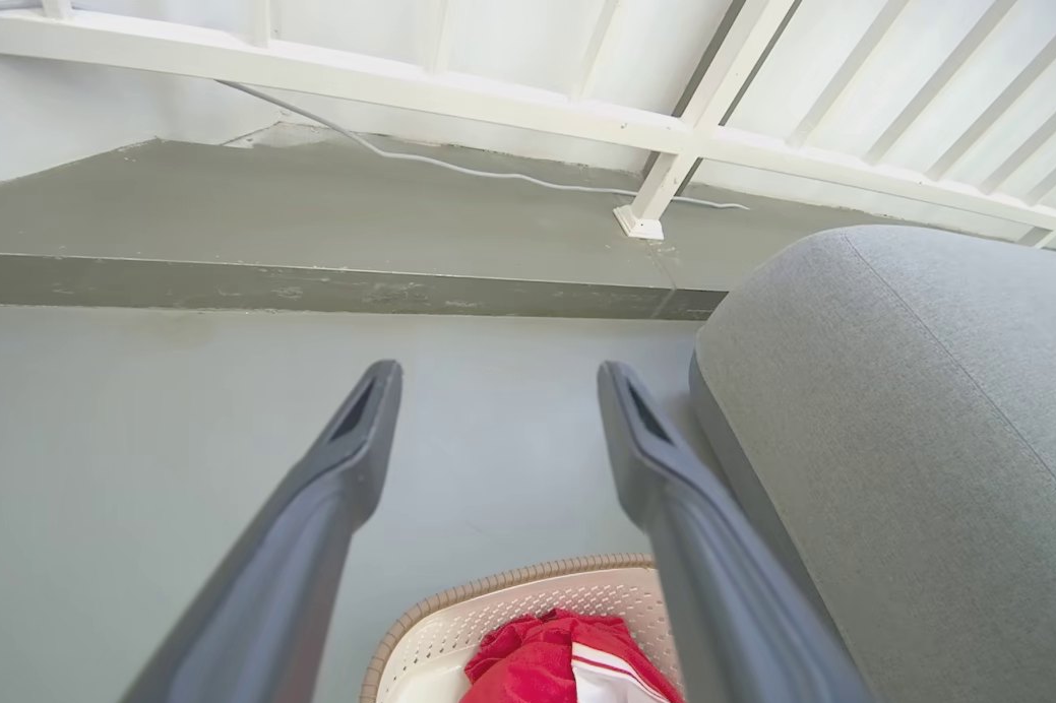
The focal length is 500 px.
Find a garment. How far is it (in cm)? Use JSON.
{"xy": [560, 672], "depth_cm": 37.5}
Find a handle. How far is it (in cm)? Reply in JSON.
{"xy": [772, 682], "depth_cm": 5.1}
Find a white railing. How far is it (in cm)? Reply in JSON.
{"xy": [63, 34], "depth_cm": 44.0}
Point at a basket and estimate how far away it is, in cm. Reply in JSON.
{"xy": [592, 585], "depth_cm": 39.6}
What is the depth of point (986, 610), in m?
0.32
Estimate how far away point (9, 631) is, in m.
0.35
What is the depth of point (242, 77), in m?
0.51
